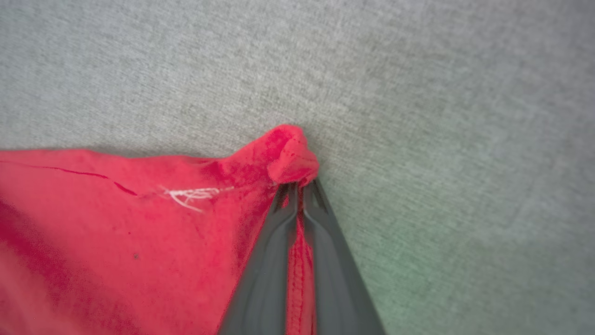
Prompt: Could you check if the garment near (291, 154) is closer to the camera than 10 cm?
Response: Yes.

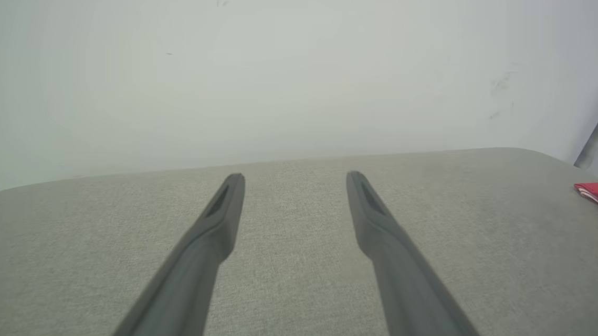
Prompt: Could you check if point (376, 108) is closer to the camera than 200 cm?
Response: Yes.

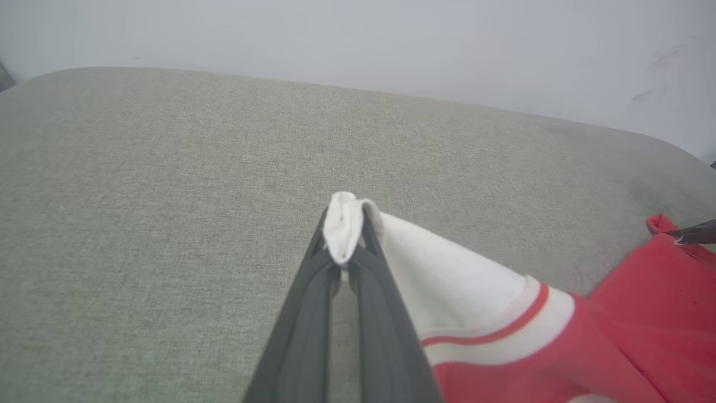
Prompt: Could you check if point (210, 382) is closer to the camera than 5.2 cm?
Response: No.

